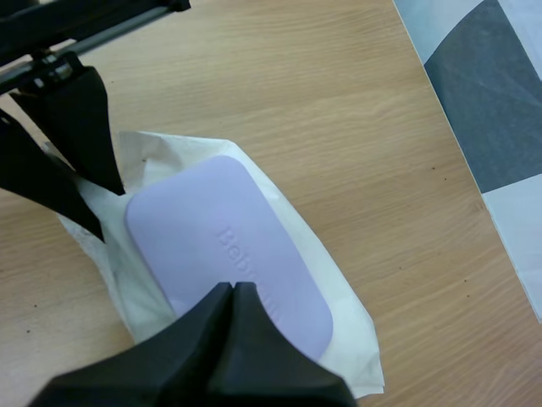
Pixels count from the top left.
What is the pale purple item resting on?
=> The pale purple item is resting on a white cloth or sheet of tissue.
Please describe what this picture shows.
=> The picture shows a wooden surface viewed from above, where black gripper fingers are positioned at a crumpled white sheet with a pale purple rounded rectangular item on it.
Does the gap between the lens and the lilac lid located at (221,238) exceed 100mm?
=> Yes
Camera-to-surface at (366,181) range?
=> Around 281mm.
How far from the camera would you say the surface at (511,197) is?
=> Its depth is about 298mm.
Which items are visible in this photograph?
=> A lilac rectangular object with rounded corners, a white cloth or sheet of tissue, a wooden surface, a grey and white patterned area, and black gripper parts are visible.
